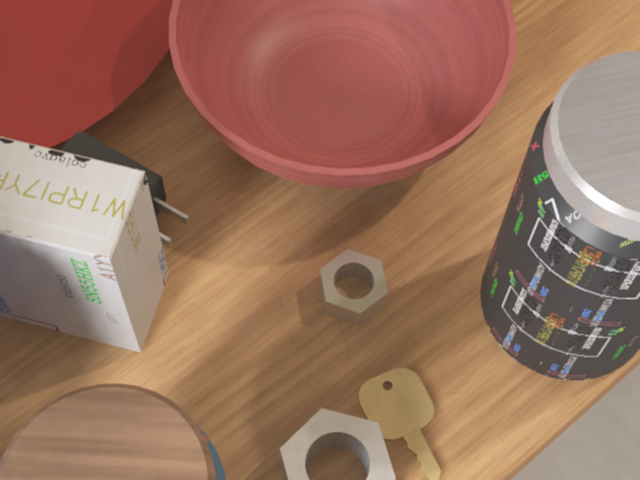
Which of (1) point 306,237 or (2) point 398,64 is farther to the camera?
(2) point 398,64

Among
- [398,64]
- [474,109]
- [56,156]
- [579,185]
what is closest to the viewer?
[579,185]

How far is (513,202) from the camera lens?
390 millimetres

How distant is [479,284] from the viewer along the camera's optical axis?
468mm

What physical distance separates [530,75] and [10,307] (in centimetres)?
25.7

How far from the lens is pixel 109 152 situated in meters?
0.46

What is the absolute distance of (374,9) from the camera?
1.710 feet

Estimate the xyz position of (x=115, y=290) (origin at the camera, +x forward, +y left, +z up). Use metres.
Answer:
(0.397, 0.074, -0.018)

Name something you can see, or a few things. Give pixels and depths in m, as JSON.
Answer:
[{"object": "nut", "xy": [358, 269], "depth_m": 0.461}, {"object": "bowl", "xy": [343, 81], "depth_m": 0.509}]

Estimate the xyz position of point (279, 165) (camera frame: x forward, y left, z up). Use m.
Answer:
(0.434, 0.016, 0.029)

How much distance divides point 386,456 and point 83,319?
12.9cm

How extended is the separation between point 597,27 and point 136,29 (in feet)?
0.72

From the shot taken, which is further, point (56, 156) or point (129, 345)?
point (129, 345)

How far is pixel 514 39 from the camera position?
0.46 meters

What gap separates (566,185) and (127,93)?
22.2 centimetres

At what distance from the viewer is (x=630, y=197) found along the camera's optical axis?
333mm

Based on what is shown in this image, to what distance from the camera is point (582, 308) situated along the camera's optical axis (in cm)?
38.4

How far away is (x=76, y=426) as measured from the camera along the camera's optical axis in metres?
0.32
